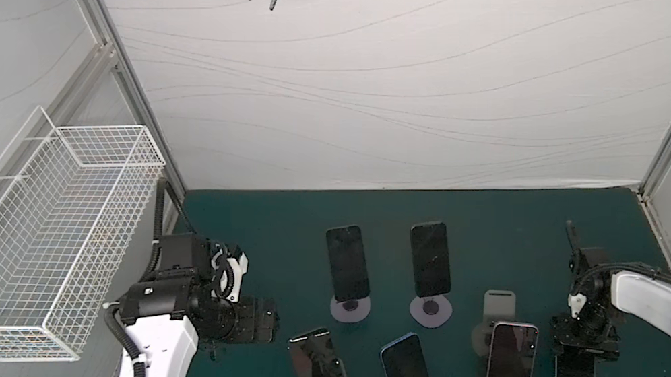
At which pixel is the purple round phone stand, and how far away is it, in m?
(430, 312), 1.023 m
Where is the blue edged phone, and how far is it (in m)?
(404, 366), 0.784 m
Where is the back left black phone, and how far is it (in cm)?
(348, 266), 96.0 cm
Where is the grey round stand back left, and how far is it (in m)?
(356, 311), 1.023 m
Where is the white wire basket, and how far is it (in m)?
(34, 262), 0.704 m
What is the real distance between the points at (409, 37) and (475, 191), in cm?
44.6
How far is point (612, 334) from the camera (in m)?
0.874
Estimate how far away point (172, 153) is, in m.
1.174
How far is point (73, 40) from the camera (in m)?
0.879
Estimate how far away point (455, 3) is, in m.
0.908
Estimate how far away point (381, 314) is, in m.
1.019
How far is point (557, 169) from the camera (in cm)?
124.5
